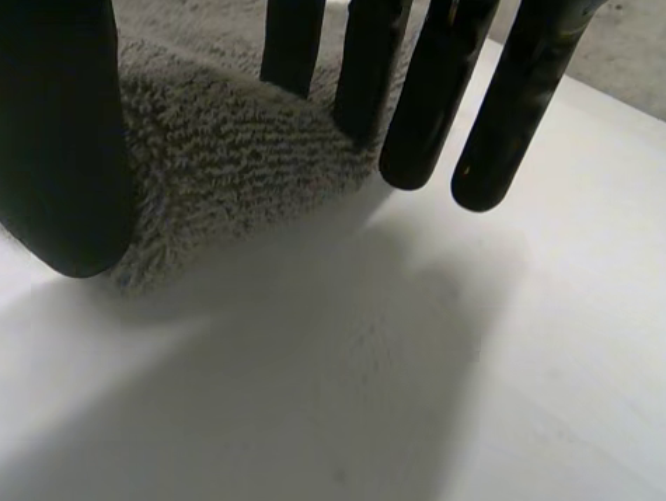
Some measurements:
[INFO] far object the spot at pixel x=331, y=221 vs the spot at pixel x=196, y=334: The spot at pixel x=331, y=221
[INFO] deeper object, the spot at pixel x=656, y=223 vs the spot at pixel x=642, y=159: The spot at pixel x=642, y=159
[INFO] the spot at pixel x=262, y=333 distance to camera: 11.0 inches
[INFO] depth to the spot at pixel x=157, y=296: 11.0 inches
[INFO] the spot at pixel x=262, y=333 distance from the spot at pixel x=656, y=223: 12.9 inches
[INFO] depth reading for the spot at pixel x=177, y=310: 10.9 inches
